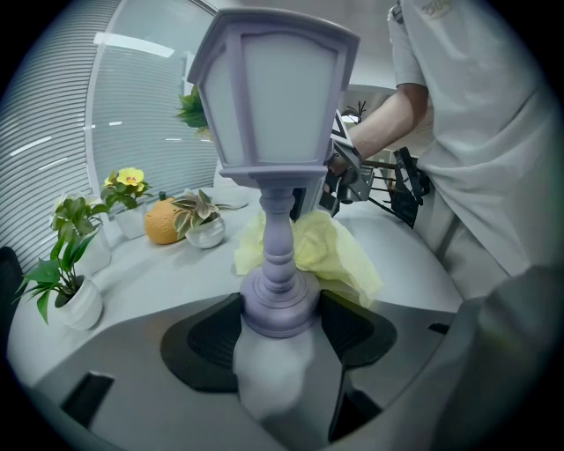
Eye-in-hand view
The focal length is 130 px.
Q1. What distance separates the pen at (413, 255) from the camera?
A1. I don't see a pen.

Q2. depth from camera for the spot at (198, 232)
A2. 16.2 centimetres

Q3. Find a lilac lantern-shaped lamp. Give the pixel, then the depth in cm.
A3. (273, 123), 2.9 centimetres

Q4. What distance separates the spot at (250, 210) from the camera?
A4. 34.6 centimetres

